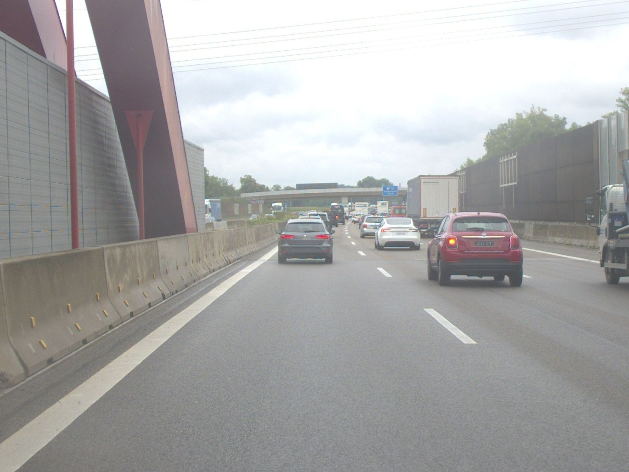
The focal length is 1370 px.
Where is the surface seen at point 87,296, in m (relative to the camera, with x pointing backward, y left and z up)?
(-15.37, 2.55, -0.67)

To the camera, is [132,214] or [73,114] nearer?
[73,114]

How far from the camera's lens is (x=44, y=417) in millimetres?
10033

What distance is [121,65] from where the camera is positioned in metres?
32.5

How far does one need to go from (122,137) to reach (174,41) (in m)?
4.20

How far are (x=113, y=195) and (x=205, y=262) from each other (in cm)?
574

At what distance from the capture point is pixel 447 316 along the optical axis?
798 inches

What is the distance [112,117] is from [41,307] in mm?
22665

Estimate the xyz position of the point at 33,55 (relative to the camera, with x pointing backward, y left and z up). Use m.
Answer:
(-25.62, 5.26, 3.36)

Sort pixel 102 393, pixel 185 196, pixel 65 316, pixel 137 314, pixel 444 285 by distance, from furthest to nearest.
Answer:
1. pixel 185 196
2. pixel 444 285
3. pixel 137 314
4. pixel 65 316
5. pixel 102 393

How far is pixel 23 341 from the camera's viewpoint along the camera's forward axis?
12065mm

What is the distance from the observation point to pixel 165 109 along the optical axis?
3428 centimetres

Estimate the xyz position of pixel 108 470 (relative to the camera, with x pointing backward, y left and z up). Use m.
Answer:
(-8.08, 1.22, -1.37)

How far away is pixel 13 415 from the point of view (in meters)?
10.4

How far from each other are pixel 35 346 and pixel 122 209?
24.3 meters

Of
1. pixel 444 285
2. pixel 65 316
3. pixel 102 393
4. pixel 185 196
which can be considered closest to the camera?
pixel 102 393

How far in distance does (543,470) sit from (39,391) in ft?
16.5

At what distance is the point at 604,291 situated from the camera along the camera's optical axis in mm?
27347

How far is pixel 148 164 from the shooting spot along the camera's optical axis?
3659cm

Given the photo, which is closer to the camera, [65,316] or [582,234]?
[65,316]

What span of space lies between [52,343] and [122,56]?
1987 centimetres

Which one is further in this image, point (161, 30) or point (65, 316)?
point (161, 30)

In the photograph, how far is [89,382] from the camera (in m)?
12.4
